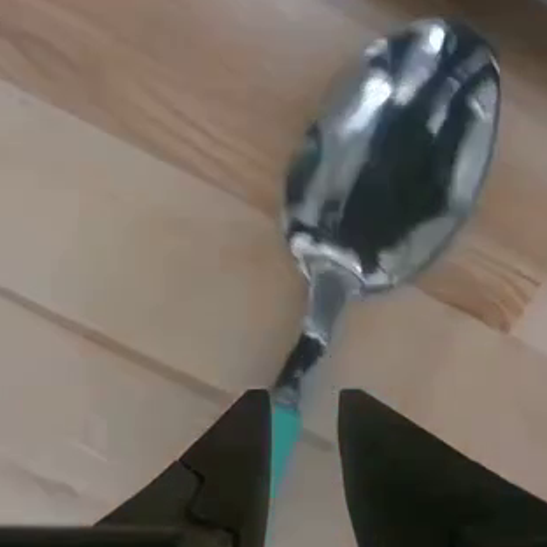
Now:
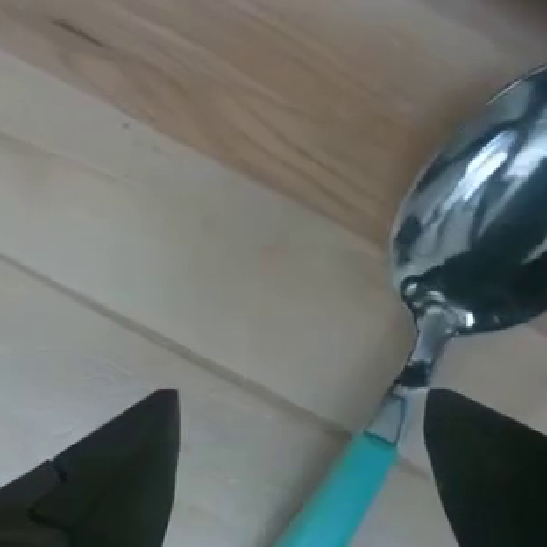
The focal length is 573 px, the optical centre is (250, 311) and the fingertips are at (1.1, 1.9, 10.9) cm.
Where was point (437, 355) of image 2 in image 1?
[332, 320]
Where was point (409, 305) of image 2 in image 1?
[302, 270]
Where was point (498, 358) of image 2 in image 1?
[391, 321]
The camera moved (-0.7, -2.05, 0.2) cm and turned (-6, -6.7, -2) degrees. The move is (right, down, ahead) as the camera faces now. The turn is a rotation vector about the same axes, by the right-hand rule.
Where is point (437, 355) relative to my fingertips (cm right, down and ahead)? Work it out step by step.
Same point in image 1: (332, 320)
Lens distortion: small
With the camera's turn undone = (332, 320) rotated by (6, 6.7, 2) degrees = (403, 263)
Parallax in y = 263 - 355 = -92 px
Pixels from centre = 263 - 311 = -48 px
Depth = (focal length * move down - pixels from centre * move ahead) / parallax = (573 * (-2.05) - (-48) * 0.2) / (-92) = (-1174.65 - (-9.6)) / (-92) = -1165.05 / (-92) = 12.7 cm
Right of the camera = (x - centre x) * depth / focal length = (437 - 250) * 12.7 / 573 = 4.1 cm
Down from the camera = (y - centre y) * depth / focal length = (355 - 311) * 12.7 / 573 = 1.0 cm
Offset = (right, down, depth) - fingertips = (4.1, 1.0, 12.7) - (1.1, 1.9, 10.9) = (3.0, -0.9, 1.8) cm
Between the fingers? no
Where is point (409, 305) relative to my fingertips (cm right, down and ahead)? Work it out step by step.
Same point in image 1: (302, 270)
Lens distortion: small
With the camera's turn undone = (302, 270) rotated by (6, 6.7, 2) degrees = (374, 211)
Parallax in y = 211 - 305 = -94 px
Pixels from centre = 211 - 311 = -100 px
Depth = (focal length * move down - pixels from centre * move ahead) / parallax = (573 * (-2.05) - (-100) * 0.2) / (-94) = (-1174.65 - (-20)) / (-94) = -1154.65 / (-94) = 12.3 cm
Right of the camera = (x - centre x) * depth / focal length = (409 - 250) * 12.3 / 573 = 3.4 cm
Down from the camera = (y - centre y) * depth / focal length = (305 - 311) * 12.3 / 573 = -0.1 cm
Offset = (right, down, depth) - fingertips = (3.4, -0.1, 12.3) - (1.1, 1.9, 10.9) = (2.3, -2.0, 1.4) cm
Between the fingers? no
